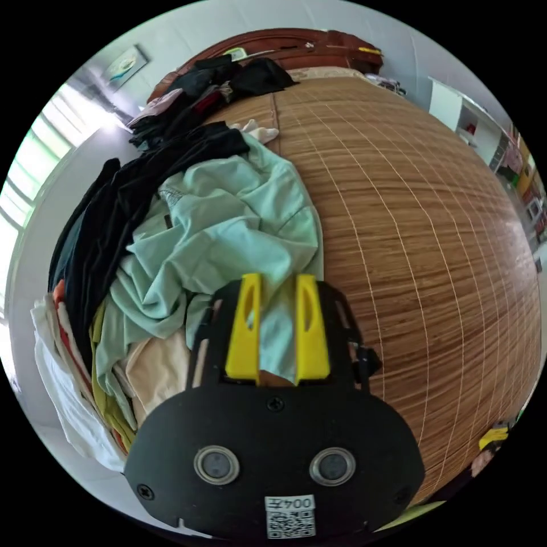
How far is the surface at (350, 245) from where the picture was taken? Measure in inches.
Roughly 7 inches from the viewpoint.
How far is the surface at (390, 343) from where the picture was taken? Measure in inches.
Roughly 6 inches from the viewpoint.
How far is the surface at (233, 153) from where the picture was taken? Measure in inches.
Roughly 9 inches from the viewpoint.
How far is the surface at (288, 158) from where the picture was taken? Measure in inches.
Roughly 10 inches from the viewpoint.
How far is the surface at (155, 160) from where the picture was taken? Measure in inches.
Roughly 8 inches from the viewpoint.
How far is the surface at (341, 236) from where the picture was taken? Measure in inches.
Roughly 8 inches from the viewpoint.
